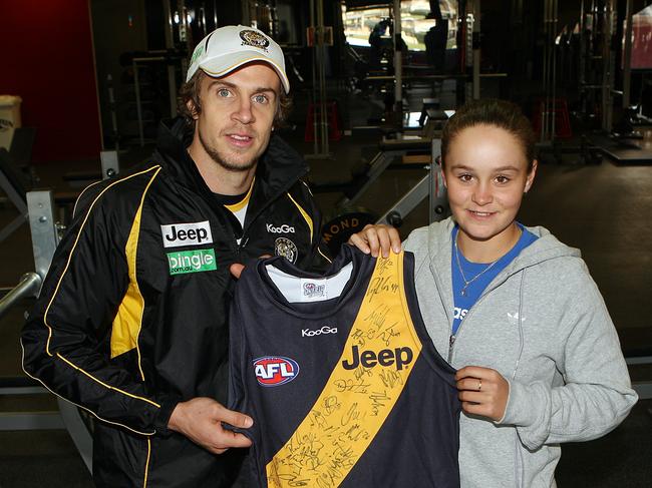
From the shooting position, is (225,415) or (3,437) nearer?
(225,415)

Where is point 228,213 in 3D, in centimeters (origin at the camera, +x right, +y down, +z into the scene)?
(-23, -7, 166)

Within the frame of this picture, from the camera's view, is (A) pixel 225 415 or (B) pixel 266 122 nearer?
(A) pixel 225 415

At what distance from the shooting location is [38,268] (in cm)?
213

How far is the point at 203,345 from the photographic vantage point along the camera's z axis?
1.56m

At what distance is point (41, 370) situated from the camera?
4.96 feet

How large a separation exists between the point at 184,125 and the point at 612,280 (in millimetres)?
3889

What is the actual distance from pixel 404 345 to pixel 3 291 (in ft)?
9.08

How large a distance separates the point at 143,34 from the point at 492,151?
11.9 metres

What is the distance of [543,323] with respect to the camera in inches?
53.0

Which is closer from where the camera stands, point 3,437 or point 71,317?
point 71,317

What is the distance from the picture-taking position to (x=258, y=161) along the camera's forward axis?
1.86m

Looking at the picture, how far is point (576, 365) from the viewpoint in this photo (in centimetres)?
131

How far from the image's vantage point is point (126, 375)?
5.03ft

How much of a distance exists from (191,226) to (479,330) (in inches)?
27.2

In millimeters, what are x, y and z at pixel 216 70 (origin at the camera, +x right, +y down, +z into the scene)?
(-258, -408, 1633)

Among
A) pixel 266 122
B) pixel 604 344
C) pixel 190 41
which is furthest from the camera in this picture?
pixel 190 41

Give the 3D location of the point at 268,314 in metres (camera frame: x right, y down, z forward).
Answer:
(-0.12, 0.15, 1.45)

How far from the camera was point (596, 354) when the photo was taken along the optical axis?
1298mm

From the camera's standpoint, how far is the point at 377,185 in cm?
848

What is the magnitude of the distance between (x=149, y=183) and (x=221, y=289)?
0.30 m

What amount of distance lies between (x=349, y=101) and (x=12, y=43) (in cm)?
570

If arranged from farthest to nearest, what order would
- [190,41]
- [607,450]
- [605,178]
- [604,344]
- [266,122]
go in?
[190,41] → [605,178] → [607,450] → [266,122] → [604,344]
